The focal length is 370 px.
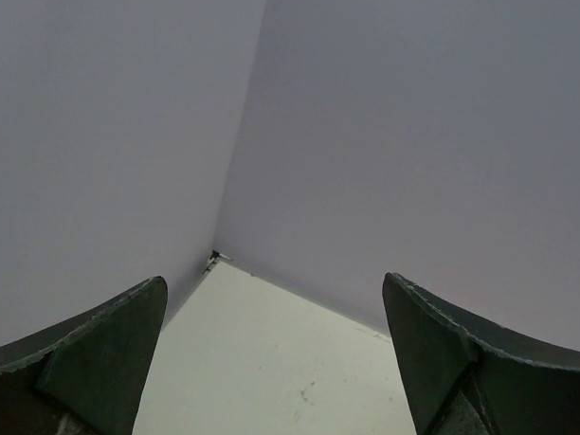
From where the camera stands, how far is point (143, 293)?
4.90 inches

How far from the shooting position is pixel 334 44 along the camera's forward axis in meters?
0.633

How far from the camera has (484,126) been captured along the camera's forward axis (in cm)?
61.8

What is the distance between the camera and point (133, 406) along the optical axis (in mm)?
115

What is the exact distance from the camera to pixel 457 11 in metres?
0.557

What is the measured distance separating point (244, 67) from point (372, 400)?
2.218 feet

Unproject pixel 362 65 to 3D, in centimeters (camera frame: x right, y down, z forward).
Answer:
(12.5, -26.2, 63.5)

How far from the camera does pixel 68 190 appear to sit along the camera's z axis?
0.384 m

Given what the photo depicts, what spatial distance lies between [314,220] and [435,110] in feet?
1.080

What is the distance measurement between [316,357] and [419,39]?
2.040ft

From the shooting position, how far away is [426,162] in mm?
677

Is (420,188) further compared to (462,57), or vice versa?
(420,188)

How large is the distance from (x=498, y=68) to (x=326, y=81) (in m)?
0.280

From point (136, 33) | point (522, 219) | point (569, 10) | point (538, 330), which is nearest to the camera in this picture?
point (136, 33)

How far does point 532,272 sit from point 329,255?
40.9 centimetres

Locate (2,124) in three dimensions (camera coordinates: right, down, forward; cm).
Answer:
(-22.4, -7.2, 28.9)

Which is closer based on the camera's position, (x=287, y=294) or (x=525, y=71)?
(x=525, y=71)

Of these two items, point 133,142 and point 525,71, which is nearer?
point 133,142

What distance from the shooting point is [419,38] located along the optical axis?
588mm

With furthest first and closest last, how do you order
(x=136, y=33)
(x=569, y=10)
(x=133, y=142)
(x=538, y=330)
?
(x=538, y=330) > (x=569, y=10) > (x=133, y=142) > (x=136, y=33)

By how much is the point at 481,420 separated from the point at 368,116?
0.647m

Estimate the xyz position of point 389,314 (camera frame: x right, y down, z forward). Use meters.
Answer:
(0.038, 0.037, 0.139)

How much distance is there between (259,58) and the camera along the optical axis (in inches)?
27.00
